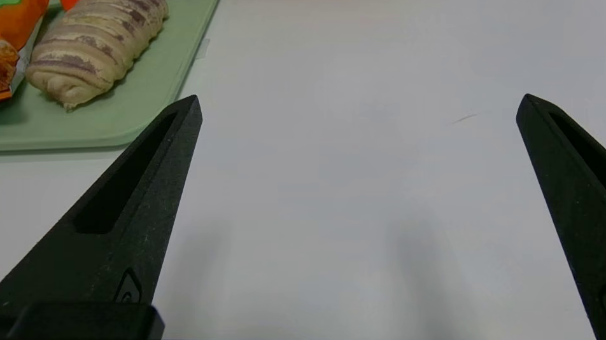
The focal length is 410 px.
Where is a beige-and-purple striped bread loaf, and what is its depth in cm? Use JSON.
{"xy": [91, 46], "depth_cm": 29.4}
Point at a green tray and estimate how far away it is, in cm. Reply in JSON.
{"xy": [31, 125], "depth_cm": 28.9}
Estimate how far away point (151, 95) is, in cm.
30.7
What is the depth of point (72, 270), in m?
0.065
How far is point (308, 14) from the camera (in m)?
0.387
